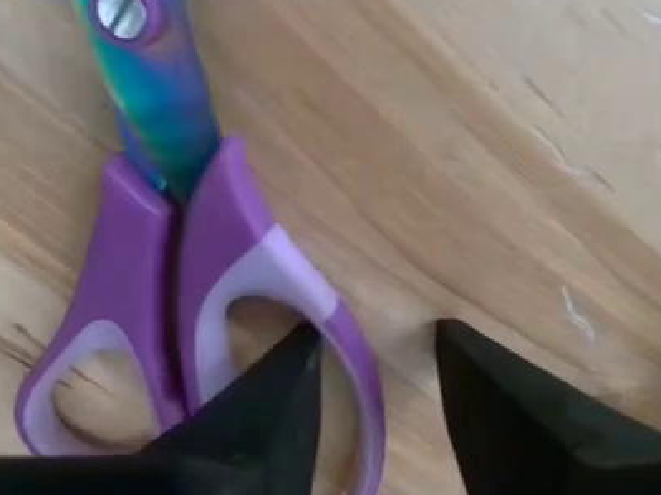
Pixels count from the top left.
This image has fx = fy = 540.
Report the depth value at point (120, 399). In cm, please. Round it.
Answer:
11
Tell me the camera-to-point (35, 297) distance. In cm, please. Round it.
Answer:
9
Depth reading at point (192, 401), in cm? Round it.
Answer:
10
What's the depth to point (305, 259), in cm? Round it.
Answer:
9
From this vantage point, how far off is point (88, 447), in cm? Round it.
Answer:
11
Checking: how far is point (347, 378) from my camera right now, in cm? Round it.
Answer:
10
